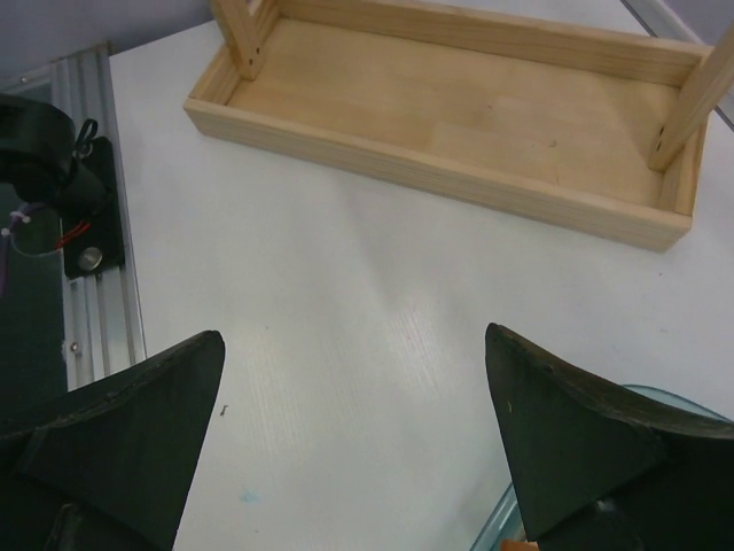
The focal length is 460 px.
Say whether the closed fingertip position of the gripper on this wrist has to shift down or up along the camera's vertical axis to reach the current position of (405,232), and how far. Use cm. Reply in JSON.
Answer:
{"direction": "up", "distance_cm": 7.1}

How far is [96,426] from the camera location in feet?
0.268

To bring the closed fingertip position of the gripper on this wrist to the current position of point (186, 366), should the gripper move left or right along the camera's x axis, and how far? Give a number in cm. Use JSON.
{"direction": "left", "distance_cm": 4.4}

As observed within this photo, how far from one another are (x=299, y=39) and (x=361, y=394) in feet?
1.636

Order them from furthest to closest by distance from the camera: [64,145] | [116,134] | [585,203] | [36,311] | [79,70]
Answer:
[79,70] → [116,134] → [36,311] → [64,145] → [585,203]

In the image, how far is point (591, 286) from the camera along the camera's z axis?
0.460m

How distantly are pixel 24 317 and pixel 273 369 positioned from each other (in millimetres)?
313

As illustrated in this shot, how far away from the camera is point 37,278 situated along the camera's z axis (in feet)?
1.776

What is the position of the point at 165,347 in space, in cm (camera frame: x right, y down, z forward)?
(-22.0, 7.4, 48.8)

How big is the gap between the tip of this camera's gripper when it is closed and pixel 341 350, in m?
0.321

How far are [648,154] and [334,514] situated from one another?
0.502 m

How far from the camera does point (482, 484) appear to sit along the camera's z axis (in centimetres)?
40.2

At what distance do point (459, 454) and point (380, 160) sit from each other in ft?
1.024

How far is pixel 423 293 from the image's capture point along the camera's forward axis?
0.478 m

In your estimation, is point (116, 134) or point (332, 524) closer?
point (332, 524)

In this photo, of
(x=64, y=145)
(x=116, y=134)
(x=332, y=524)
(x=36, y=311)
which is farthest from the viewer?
(x=116, y=134)

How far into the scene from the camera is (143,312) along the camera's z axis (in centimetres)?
50.7

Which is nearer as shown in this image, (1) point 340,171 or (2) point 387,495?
(2) point 387,495

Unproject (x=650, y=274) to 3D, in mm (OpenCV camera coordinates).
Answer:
(286, -4, 457)

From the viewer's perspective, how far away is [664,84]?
0.535 metres

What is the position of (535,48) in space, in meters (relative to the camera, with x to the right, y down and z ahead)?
(0.206, -0.285, 0.558)

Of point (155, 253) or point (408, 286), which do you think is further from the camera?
point (155, 253)

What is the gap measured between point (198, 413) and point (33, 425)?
0.186ft

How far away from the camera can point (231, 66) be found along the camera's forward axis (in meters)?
0.593

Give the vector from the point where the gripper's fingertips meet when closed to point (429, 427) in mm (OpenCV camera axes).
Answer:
(62, 121, 277)

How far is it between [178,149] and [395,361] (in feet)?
1.304

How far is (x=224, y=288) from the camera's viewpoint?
1.661ft
